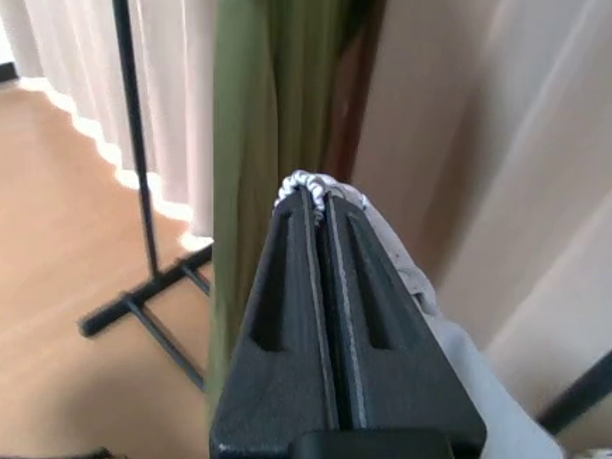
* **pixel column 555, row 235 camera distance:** 53.3 centimeters
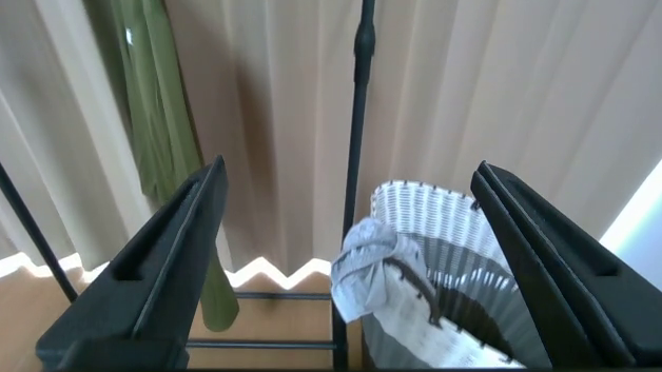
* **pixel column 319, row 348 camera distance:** 88.2 centimeters
